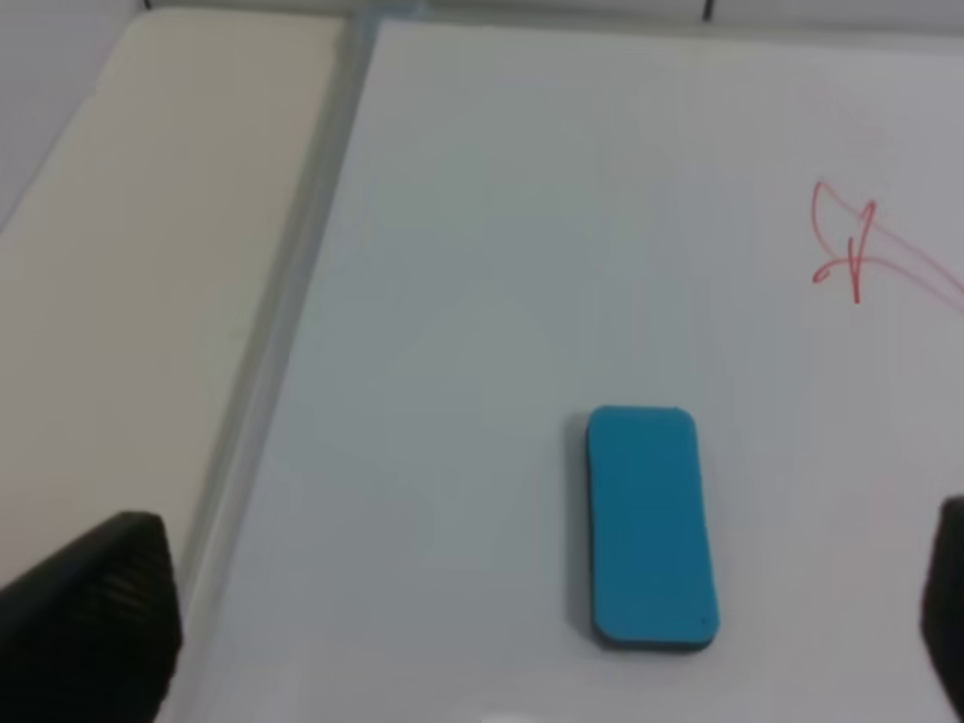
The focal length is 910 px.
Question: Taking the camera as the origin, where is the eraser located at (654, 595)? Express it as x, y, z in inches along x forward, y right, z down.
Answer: (14.1, 2.5, 3.5)

